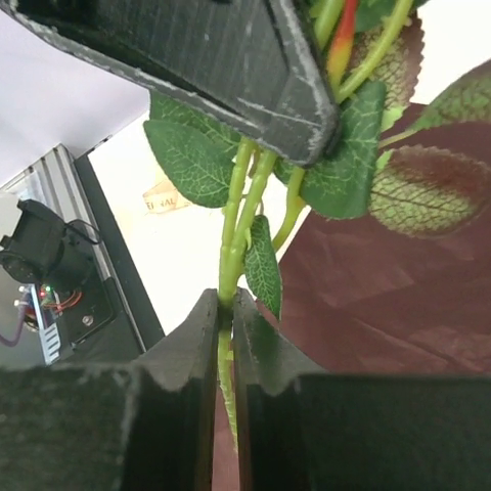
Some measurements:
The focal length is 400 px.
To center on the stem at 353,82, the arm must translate right.
